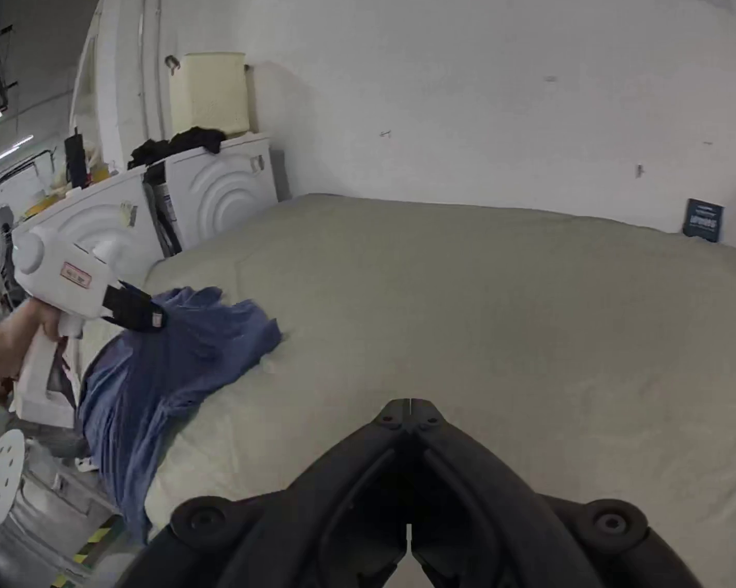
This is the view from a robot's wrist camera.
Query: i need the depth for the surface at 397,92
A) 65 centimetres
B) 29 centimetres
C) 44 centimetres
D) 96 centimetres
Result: D)
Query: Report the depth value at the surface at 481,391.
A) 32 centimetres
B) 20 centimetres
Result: A)
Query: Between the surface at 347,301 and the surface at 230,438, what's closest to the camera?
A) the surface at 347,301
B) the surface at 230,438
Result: B)
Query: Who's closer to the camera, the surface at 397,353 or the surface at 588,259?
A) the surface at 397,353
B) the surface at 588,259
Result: A)
